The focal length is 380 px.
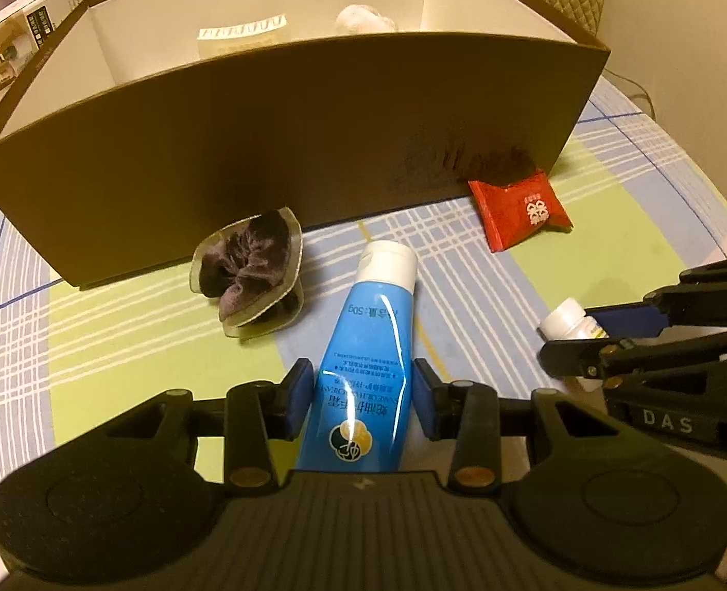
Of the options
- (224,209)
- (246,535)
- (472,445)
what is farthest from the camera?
(224,209)

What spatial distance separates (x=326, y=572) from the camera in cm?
4.2

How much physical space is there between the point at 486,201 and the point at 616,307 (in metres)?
0.103

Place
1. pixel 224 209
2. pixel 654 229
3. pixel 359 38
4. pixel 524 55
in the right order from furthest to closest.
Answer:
pixel 654 229 → pixel 224 209 → pixel 524 55 → pixel 359 38

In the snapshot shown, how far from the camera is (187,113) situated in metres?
0.129

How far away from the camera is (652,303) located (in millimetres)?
147

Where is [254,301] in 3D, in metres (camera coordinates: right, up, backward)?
(-0.048, -0.003, -0.164)

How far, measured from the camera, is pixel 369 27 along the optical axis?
0.237 metres

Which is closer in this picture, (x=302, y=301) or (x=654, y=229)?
(x=302, y=301)

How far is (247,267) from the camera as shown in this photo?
0.165 m

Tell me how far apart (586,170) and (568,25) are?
128 millimetres

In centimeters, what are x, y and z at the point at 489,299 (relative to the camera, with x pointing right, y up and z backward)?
(7.1, -0.3, -20.9)

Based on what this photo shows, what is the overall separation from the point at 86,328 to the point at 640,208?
0.413 metres

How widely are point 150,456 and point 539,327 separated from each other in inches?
7.36

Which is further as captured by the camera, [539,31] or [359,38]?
[539,31]

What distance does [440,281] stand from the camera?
0.214 m

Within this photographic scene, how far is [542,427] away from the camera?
7.8 centimetres

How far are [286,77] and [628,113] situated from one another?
40.0 cm

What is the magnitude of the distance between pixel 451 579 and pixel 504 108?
206 mm

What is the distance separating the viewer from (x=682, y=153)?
0.298 metres

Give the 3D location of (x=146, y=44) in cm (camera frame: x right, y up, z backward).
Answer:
(-21.1, 24.0, -26.8)

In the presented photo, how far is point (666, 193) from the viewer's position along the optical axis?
26.3 centimetres

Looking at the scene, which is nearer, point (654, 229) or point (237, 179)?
point (237, 179)
